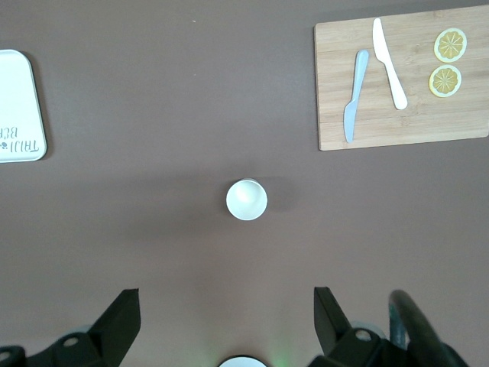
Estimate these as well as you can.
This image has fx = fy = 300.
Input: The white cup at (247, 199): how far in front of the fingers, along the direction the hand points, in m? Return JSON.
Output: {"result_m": 0.418}
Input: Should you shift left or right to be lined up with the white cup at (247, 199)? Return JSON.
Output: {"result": "right"}
